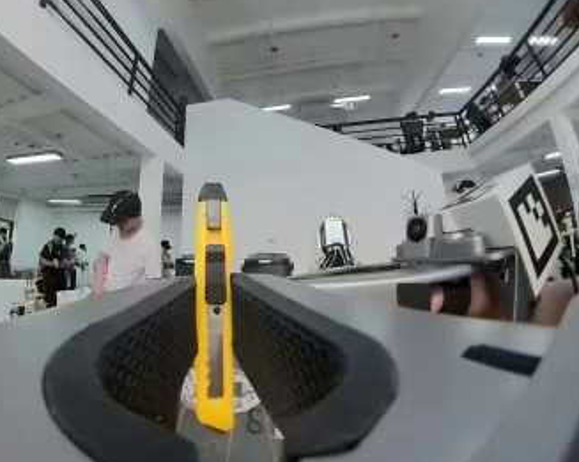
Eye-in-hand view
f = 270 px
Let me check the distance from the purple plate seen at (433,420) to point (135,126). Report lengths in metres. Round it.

not visible

